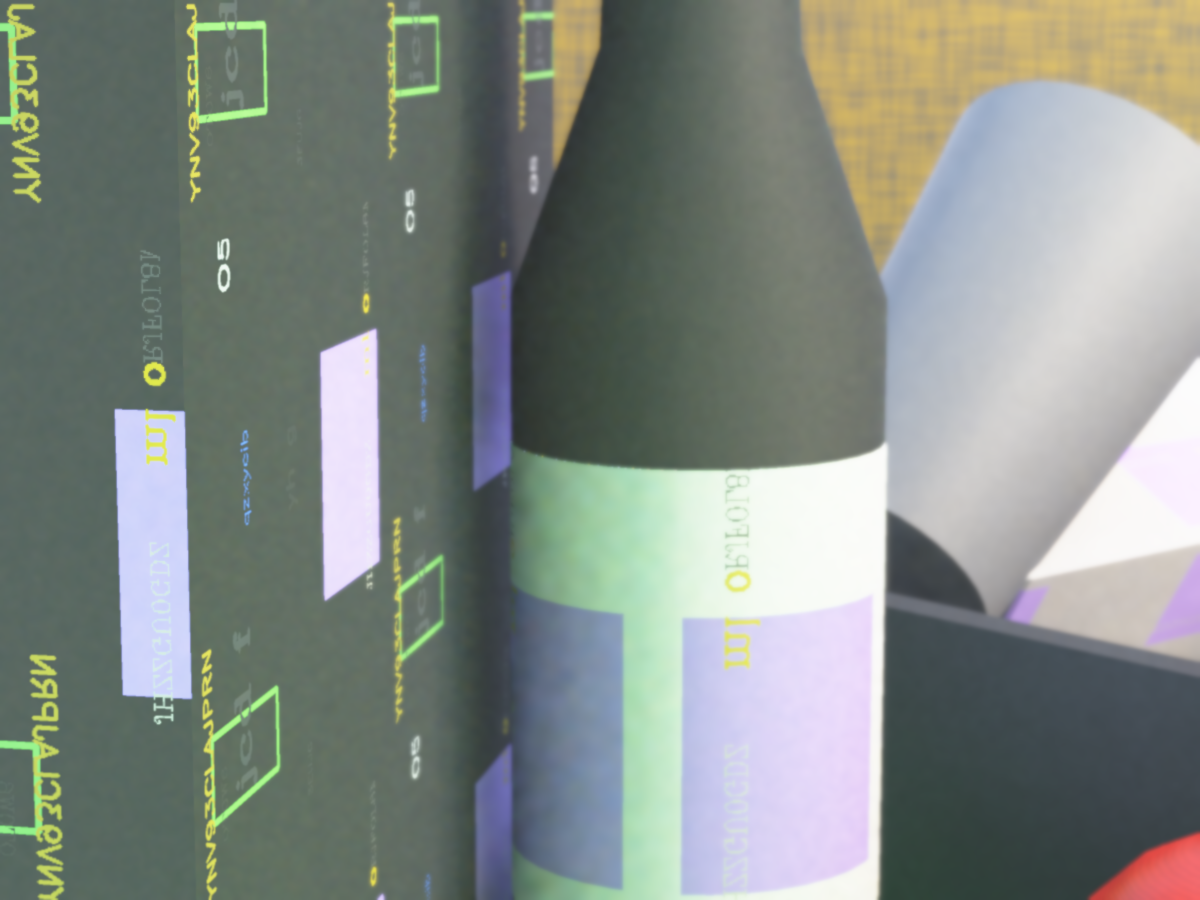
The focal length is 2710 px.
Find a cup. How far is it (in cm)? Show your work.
Location: (1031, 331)
Edge pixels: (1040, 81), (1040, 563)
Apparent span = 563 - 81 = 482 px
True span ≈ 10.9 cm
Depth = focal length * true span / apparent span = 2710 * 10.9 / 482 = 61.3 cm
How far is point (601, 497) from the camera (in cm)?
41.0
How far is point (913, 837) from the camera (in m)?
0.497
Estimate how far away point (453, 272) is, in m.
0.419
